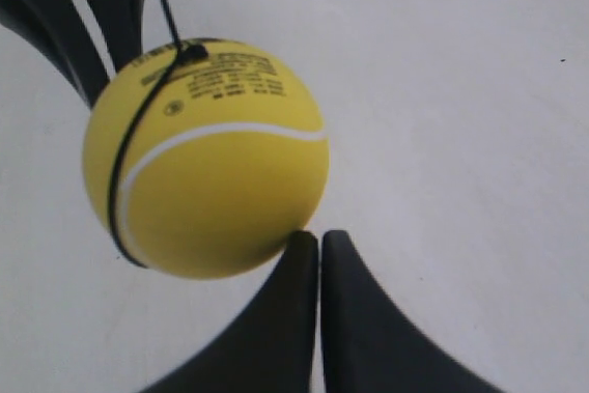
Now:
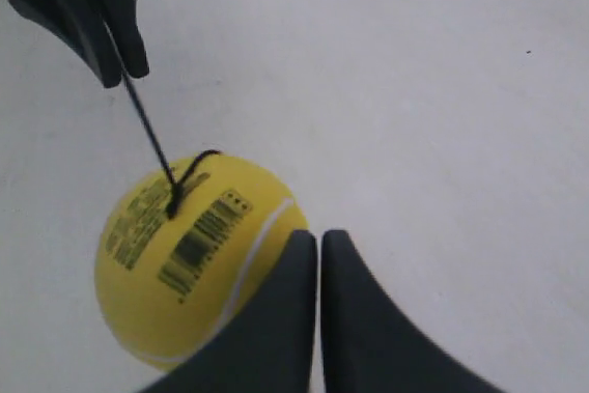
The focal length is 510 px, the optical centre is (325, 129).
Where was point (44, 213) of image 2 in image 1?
[43, 217]
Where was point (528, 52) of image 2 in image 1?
[562, 60]
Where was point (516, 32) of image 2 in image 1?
[552, 39]
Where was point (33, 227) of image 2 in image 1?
[32, 233]
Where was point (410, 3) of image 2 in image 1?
[437, 2]
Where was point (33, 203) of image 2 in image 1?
[32, 206]
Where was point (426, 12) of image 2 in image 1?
[454, 13]
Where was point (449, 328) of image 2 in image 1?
[489, 370]
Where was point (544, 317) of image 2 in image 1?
out of view
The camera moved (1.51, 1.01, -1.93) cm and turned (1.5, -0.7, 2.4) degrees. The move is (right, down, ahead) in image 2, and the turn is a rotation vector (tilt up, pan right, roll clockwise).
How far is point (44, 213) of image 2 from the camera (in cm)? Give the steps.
Match in image 1: (43, 217)
Lens distortion: small
Without the rotation = (43, 217) rotated by (-1.5, 0.7, -2.4) degrees = (54, 242)
Shift in y = 242 - 213 = 29 px
Pixels from centre = 242 - 129 = 113 px
Depth = (focal length × move down - pixels from centre × move ahead) / shift = (510 × 1.01 - 113 × (-1.93)) / 29 = (515.1 - (-218.09)) / 29 = 733.19 / 29 = 25.3 cm
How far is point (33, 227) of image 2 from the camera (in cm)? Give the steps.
Match in image 1: (32, 233)
Lens distortion: small
Without the rotation = (32, 233) rotated by (-1.5, 0.7, -2.4) degrees = (43, 258)
Shift in y = 258 - 227 = 31 px
Pixels from centre = 258 - 129 = 129 px
Depth = (focal length × move down - pixels from centre × move ahead) / shift = (510 × 1.01 - 129 × (-1.93)) / 31 = (515.1 - (-248.97)) / 31 = 764.07 / 31 = 24.6 cm
